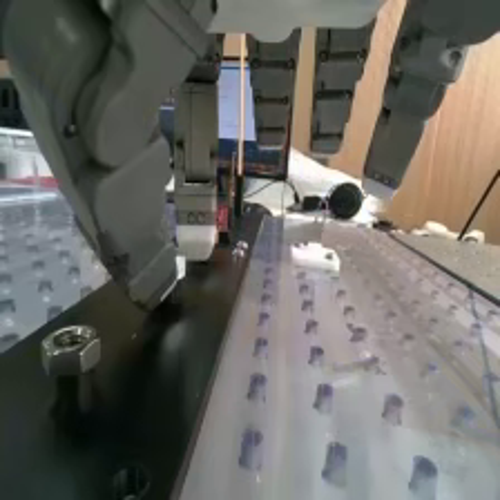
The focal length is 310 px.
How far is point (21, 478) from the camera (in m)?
0.06
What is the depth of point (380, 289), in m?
0.21
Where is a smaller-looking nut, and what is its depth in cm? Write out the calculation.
Location: (68, 351)
Edges: (71, 327), (71, 373)
Size in pixels = 373 - 327 = 46 px
Actual size ≈ 1.2 cm
Depth = focal length × actual size / size in pixels = 310 × 1.2 / 46 = 8.1 cm
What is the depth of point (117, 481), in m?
0.06
